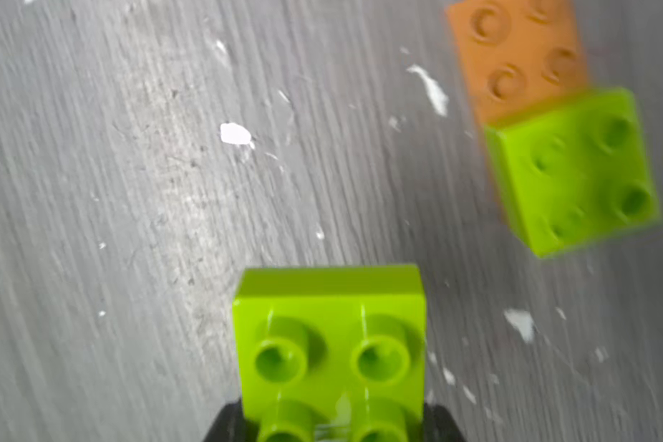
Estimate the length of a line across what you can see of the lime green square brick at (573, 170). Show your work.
True size ≈ 3.2 cm
Endpoints: (554, 105), (594, 240)
Size in pixels = √((594 - 554)² + (240 - 105)²) = 141 px
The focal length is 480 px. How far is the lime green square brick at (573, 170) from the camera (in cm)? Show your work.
Distance from the camera = focal length × true size / size in pixels = 480 × 3.2 / 141 = 10.9 cm
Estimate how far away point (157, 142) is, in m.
0.149
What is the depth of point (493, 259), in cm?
14.8
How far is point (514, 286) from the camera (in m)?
0.149
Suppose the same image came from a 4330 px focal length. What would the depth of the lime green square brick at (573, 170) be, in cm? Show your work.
Distance from the camera = focal length × true size / size in pixels = 4330 × 3.2 / 141 = 98.3 cm
